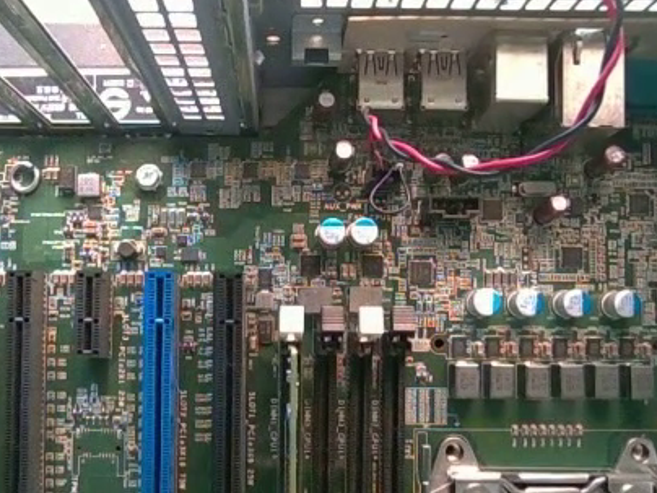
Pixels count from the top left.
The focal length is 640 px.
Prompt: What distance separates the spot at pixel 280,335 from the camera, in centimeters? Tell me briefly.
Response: About 19.2 cm from the camera.

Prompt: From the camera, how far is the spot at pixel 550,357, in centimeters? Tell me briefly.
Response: The camera is 19.7 cm from the spot at pixel 550,357.

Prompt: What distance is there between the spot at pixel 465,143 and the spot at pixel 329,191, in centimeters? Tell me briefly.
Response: Straight line: 4.4 cm.

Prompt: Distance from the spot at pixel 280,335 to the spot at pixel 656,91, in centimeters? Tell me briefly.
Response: approx 13.5 cm

